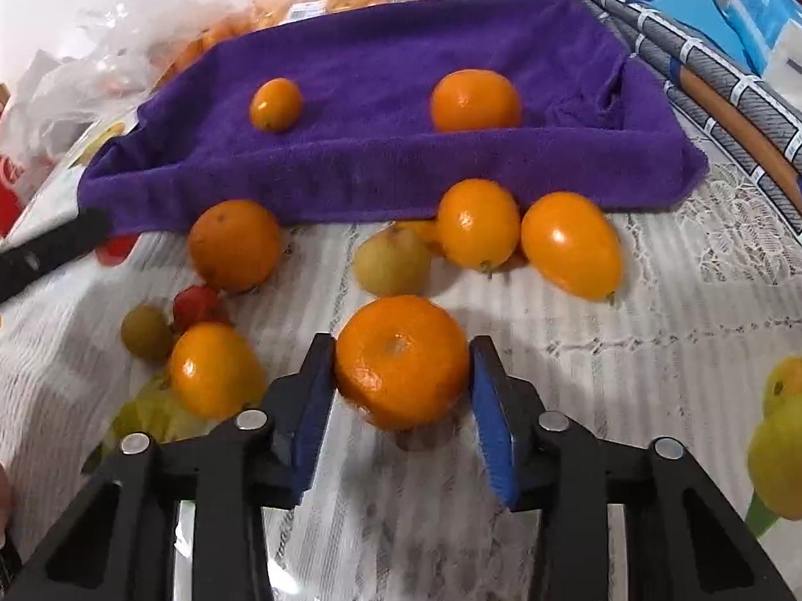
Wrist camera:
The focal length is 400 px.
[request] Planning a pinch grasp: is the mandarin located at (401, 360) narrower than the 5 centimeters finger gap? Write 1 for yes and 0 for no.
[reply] 1
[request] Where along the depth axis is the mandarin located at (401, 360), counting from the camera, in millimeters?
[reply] It's roughly 100 millimeters from the lens.
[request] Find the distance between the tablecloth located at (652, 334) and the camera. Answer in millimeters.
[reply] It's 117 millimeters away.
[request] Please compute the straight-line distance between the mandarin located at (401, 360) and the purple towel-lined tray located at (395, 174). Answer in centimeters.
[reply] Straight line: 8.0 centimeters.
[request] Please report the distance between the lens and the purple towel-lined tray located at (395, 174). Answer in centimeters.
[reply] Estimated at 15.5 centimeters.
